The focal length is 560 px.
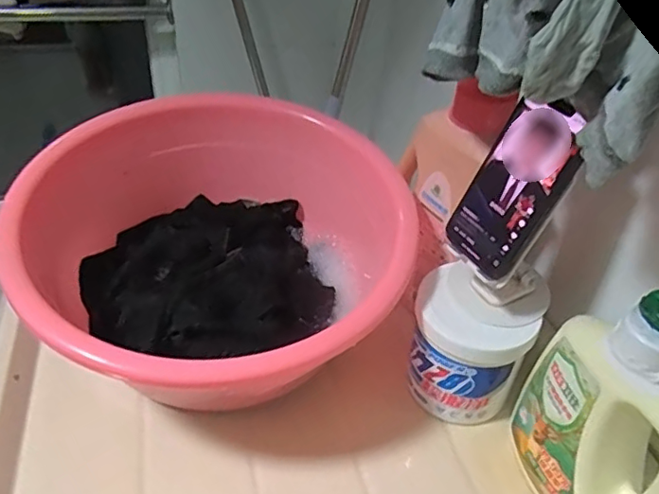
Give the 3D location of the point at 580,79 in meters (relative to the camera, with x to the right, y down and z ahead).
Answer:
(0.140, -0.094, 0.312)

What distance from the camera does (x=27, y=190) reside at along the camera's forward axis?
51.7 centimetres

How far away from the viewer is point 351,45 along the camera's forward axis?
1047 millimetres

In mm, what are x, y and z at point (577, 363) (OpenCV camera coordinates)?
(187, 88, 423)

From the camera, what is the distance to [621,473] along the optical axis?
1.405 feet

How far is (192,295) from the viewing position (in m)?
0.548

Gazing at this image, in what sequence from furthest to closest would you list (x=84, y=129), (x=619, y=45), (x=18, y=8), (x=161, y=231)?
(x=18, y=8), (x=161, y=231), (x=84, y=129), (x=619, y=45)

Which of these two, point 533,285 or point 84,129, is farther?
point 84,129

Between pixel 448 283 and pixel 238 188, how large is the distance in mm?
303

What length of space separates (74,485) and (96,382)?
91 mm

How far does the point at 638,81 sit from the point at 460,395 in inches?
13.06

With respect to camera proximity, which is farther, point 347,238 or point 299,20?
point 299,20

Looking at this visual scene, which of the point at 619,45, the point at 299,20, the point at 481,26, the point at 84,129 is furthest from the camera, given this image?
the point at 299,20

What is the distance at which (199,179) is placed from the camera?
2.263 feet

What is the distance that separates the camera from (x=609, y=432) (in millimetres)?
406

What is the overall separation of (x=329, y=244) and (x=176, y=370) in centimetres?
30.7

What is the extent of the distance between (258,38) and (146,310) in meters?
1.128

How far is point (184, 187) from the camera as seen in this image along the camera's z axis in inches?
27.15

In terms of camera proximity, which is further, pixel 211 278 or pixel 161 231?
pixel 161 231

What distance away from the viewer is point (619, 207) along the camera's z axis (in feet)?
1.626

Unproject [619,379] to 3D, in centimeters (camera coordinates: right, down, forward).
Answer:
(20.0, 9.1, 38.5)

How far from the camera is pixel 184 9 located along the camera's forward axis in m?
1.320

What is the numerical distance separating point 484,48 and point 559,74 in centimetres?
11.8
